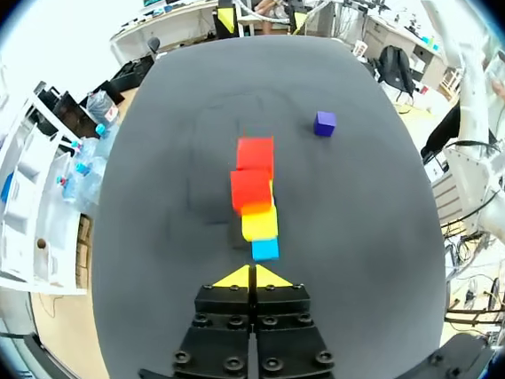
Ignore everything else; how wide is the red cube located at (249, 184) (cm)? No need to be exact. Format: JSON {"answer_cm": 3}
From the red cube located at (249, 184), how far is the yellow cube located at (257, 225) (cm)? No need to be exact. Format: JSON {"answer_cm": 4}
